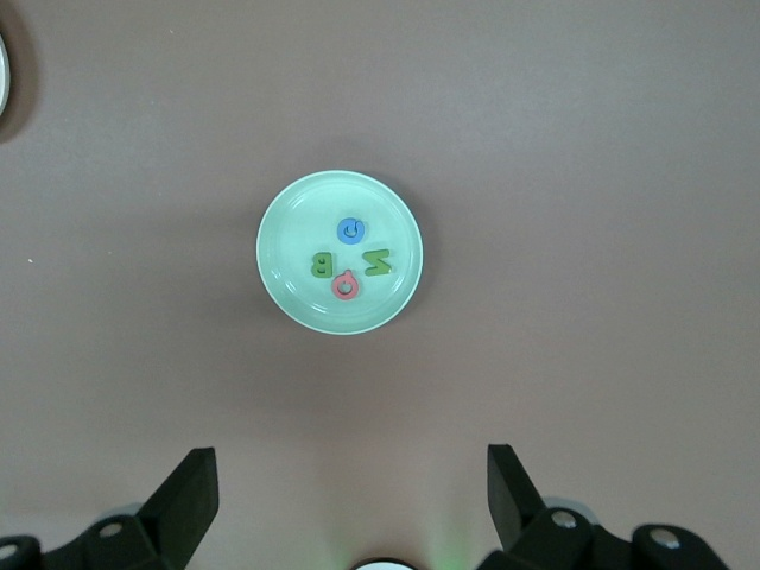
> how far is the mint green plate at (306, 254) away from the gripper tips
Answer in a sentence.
That's about 42.6 centimetres.
